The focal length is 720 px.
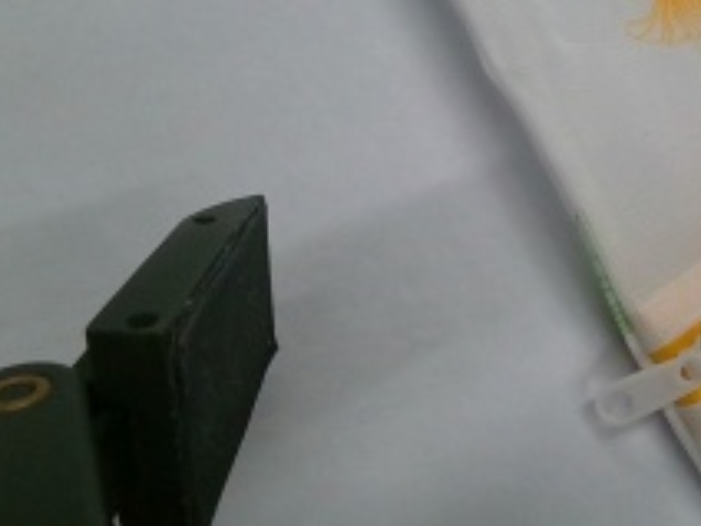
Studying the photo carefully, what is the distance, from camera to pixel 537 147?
0.509 feet

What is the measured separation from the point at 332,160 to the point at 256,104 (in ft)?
0.063

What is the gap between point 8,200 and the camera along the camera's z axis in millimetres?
135

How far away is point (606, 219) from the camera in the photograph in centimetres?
15.1

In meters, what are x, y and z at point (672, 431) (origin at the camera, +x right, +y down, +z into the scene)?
(0.066, 0.035, 0.142)

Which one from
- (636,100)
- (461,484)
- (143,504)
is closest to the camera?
(143,504)

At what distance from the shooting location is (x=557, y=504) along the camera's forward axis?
0.135 meters

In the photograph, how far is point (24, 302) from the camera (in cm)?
13.0

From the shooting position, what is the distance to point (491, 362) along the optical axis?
0.141 meters

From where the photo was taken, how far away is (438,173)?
15.0cm

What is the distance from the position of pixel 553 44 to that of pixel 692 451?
9.6 centimetres

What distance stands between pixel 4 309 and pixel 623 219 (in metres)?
0.122

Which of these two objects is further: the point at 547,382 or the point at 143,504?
the point at 547,382

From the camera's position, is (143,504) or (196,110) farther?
(196,110)

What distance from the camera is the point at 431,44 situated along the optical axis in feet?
0.523

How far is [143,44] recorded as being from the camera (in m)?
0.147

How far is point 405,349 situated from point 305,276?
0.078 feet

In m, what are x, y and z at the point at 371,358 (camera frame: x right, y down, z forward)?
(0.004, 0.018, 0.138)

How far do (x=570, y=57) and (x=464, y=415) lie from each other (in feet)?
0.288

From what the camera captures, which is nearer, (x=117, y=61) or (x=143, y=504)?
(x=143, y=504)

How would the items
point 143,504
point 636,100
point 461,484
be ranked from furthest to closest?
point 636,100 → point 461,484 → point 143,504

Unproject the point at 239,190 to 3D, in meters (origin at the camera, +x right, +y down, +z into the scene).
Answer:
(-0.021, -0.014, 0.142)

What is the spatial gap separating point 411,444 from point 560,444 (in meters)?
0.030
